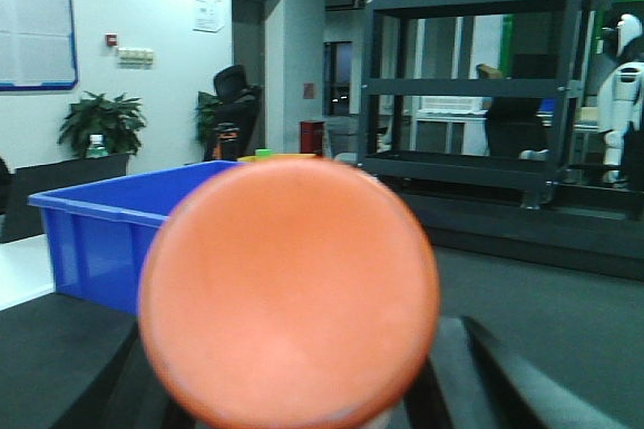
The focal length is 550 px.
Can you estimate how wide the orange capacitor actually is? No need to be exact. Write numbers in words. five centimetres
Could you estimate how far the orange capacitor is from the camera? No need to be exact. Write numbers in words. nine centimetres
